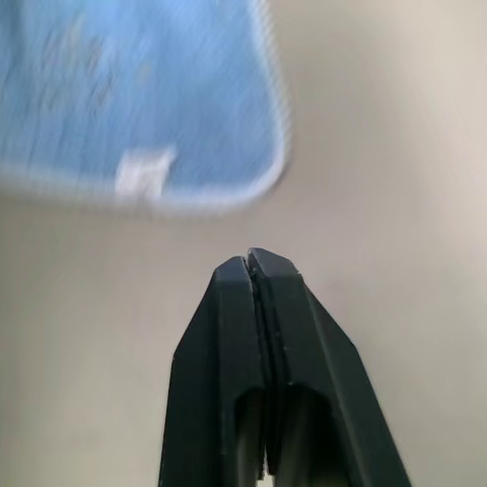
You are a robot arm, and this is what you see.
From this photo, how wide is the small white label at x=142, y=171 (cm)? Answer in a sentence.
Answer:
From the image, the width of the small white label at x=142, y=171 is estimated at 2.6 cm.
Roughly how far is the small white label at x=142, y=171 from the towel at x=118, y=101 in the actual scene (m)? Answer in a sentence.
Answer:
The vector from the small white label at x=142, y=171 to the towel at x=118, y=101 has a length of 0.044 m.
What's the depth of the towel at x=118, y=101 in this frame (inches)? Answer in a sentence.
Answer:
From where the picture was taken, the towel at x=118, y=101 is about 8.5 in away.
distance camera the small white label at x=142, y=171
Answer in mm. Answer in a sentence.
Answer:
From the lens, the small white label at x=142, y=171 is about 203 mm away.
